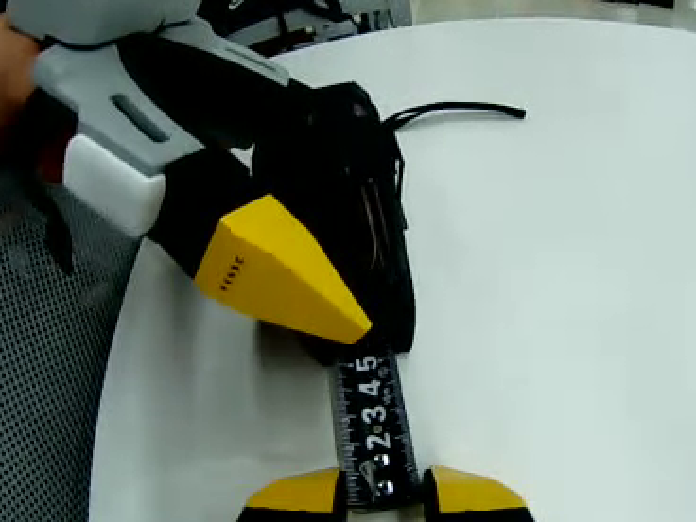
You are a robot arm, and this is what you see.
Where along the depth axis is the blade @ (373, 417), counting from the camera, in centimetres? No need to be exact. Maybe 13 centimetres.
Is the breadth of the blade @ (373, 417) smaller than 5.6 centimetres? yep
